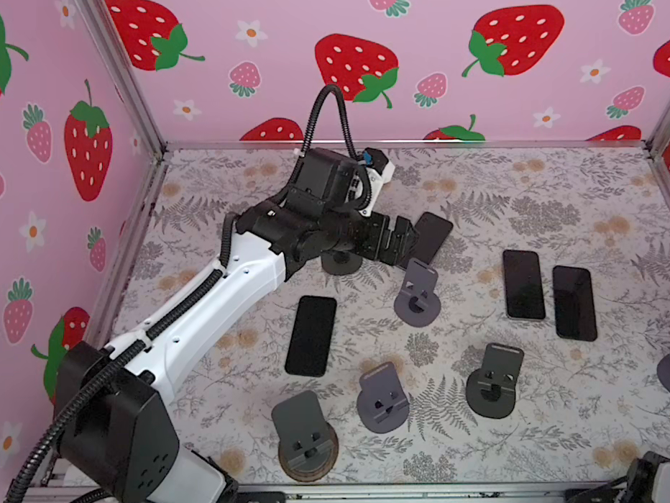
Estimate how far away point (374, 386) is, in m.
0.780
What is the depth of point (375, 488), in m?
0.790
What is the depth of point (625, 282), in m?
1.019
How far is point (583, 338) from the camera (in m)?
0.930
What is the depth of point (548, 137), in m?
1.272
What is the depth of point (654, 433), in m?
0.832
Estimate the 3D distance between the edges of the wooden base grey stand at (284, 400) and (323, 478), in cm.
15.9
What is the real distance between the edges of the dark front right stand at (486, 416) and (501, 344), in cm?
14.0
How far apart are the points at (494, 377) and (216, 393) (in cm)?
45.8
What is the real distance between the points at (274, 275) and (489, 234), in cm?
62.6
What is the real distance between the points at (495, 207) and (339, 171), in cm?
58.1
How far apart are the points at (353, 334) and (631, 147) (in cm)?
82.3
